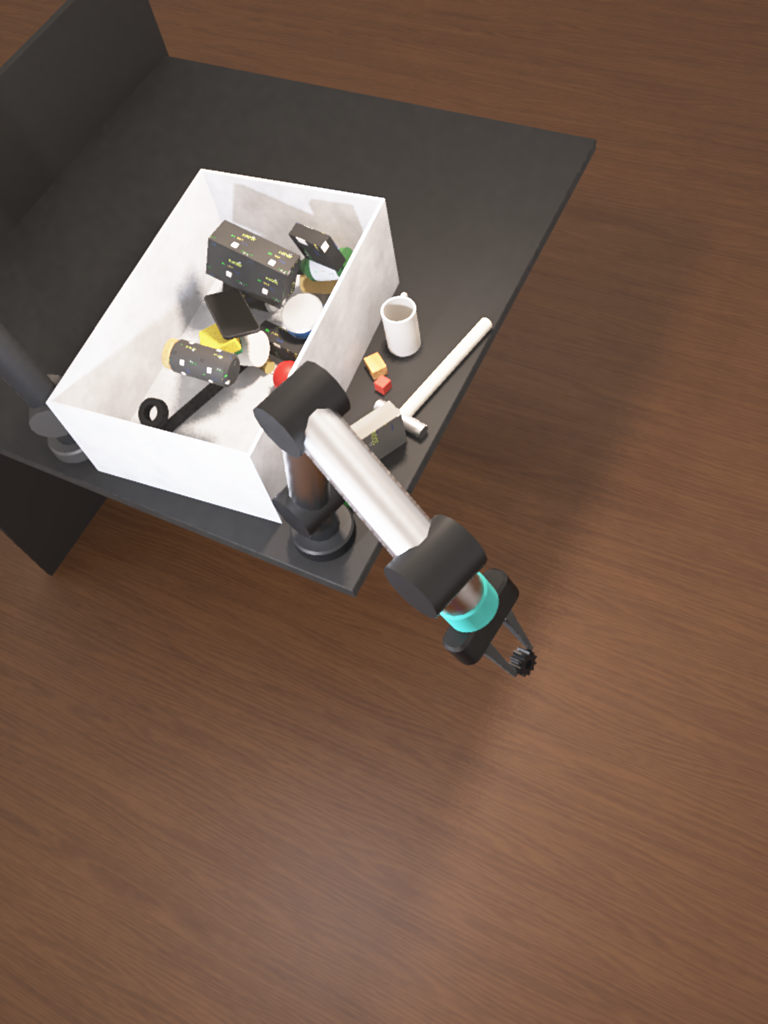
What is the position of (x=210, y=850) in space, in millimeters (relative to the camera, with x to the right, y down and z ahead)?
(-430, 839, 2224)

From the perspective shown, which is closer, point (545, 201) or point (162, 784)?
point (545, 201)

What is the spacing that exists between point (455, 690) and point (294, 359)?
102.0cm

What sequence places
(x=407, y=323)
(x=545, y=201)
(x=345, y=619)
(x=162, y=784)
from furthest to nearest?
(x=345, y=619) → (x=162, y=784) → (x=545, y=201) → (x=407, y=323)

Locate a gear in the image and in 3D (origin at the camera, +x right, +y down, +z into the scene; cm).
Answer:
[523, 661], at (19.9, 21.3, 128.2)

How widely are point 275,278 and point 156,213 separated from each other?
581mm

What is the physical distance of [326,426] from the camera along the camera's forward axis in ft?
3.740

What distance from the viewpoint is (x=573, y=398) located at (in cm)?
273.9

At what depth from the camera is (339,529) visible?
1.559 meters

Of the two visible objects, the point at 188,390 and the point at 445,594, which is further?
the point at 188,390

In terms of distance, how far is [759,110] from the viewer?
10.648 feet

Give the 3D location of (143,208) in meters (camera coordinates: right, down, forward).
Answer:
(-0.563, -0.711, 2.103)

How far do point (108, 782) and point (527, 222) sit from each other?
1729mm

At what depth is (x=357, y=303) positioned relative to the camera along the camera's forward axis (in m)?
1.692

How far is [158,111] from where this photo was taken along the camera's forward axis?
2279 mm

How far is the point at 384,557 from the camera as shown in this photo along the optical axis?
2560mm

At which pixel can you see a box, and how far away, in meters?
(317, 246), 1.659 meters

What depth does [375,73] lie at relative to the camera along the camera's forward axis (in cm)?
366.4

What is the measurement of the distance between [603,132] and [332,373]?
2.190 metres
